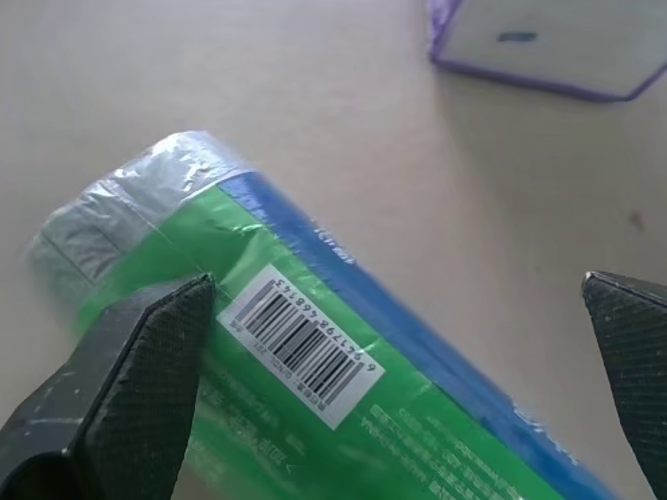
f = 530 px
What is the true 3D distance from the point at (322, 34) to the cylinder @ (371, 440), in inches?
Roughly 6.5in in a straight line.

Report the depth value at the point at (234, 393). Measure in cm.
The camera is 10.4cm from the point at (234, 393).

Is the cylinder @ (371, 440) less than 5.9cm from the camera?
No

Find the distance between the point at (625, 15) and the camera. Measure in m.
I'd estimate 0.181m.

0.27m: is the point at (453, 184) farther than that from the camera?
No

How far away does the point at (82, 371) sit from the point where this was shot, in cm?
About 6.6cm from the camera.

